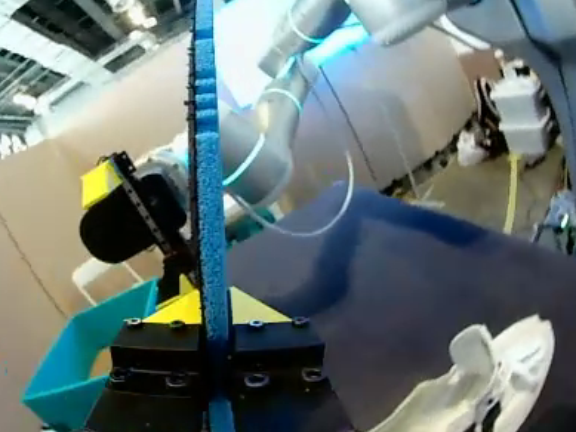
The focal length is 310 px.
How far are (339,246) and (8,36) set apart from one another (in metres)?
6.02

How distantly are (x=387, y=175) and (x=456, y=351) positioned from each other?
2.38 m

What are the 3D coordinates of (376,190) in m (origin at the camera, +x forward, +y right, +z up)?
(2.480, 0.729, 0.190)

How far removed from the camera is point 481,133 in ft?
7.04

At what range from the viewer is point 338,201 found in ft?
3.34

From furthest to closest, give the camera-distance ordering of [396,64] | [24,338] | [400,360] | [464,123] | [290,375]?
[464,123]
[396,64]
[24,338]
[400,360]
[290,375]

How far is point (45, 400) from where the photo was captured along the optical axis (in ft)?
1.23

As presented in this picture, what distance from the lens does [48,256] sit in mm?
1919

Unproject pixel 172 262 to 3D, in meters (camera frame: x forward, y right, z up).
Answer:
(0.281, -0.107, -0.046)

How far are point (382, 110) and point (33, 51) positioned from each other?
604.0cm

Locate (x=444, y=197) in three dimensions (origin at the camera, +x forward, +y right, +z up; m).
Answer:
(2.105, 1.167, 0.093)

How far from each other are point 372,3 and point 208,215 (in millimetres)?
418

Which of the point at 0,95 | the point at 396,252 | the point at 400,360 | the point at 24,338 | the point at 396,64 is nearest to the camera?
the point at 400,360

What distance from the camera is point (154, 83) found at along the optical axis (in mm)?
2079

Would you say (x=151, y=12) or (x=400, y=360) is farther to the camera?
(x=151, y=12)

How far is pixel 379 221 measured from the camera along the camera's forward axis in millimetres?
783

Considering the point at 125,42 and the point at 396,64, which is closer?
the point at 396,64

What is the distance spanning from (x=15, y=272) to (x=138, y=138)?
4.777ft

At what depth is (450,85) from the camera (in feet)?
7.99

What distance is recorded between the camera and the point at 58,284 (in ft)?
6.37

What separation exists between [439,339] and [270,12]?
6.205 feet

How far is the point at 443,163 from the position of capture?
248.9cm
